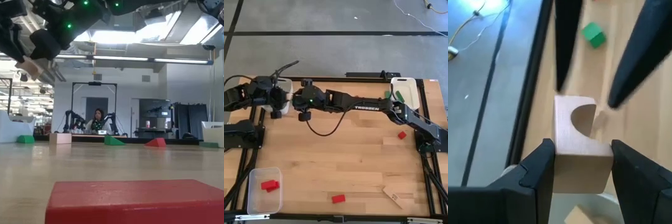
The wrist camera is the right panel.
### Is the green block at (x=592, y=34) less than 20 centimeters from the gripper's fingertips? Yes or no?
no

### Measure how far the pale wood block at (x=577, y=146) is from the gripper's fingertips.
About 0.006 meters straight-line.

